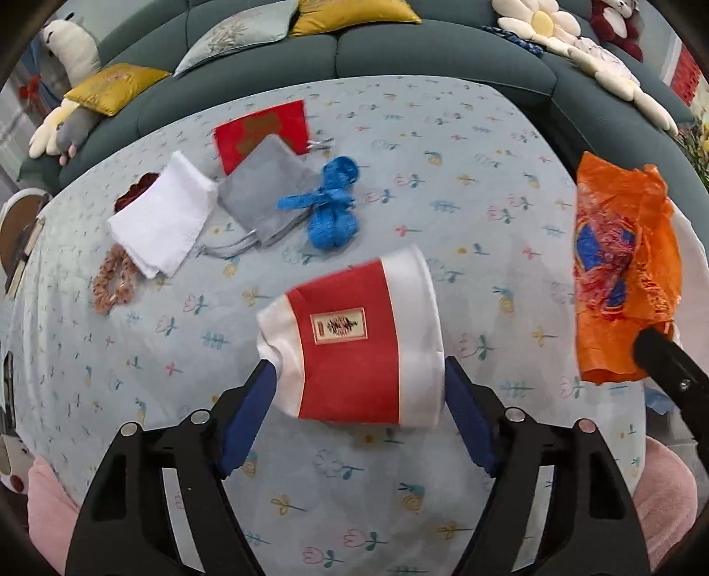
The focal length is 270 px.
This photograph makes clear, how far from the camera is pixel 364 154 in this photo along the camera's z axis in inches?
8.87

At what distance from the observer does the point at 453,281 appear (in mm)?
168

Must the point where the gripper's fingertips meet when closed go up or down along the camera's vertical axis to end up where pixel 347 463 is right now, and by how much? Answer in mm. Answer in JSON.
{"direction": "down", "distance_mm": 62}

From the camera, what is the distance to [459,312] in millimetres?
159

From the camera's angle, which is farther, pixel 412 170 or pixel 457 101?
pixel 457 101

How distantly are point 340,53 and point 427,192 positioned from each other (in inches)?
26.26

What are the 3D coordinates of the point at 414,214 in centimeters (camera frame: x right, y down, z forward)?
(4.3, -5.4, 19.2)

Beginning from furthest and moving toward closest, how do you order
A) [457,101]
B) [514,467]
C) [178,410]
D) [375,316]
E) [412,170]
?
1. [457,101]
2. [412,170]
3. [178,410]
4. [375,316]
5. [514,467]

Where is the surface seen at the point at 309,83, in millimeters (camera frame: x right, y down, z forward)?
(-67, -297, 313)

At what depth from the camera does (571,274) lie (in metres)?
0.16

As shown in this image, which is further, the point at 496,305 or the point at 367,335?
the point at 496,305

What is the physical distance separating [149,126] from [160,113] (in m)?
0.07

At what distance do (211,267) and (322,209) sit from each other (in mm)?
97

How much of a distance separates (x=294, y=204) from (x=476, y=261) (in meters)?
0.14

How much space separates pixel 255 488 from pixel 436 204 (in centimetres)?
23.2

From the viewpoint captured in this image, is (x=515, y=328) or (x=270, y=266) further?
(x=270, y=266)

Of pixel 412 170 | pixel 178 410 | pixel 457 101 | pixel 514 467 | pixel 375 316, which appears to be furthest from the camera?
pixel 457 101

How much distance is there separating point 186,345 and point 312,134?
9.01 inches

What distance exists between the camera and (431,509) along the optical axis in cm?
11.1

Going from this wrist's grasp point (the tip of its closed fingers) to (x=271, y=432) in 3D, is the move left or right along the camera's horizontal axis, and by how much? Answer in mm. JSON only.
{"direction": "left", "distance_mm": 49}

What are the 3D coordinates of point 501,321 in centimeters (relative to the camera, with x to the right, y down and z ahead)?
(9.2, 2.1, 15.4)

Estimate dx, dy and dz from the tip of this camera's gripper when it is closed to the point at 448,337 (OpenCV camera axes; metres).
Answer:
(0.055, -0.005, 0.023)

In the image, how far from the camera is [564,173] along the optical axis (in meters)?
0.21

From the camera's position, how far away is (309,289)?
12.9 cm

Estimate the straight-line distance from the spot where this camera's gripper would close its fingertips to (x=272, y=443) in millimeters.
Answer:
74

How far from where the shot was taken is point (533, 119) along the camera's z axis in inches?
25.77

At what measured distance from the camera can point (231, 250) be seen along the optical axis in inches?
7.65
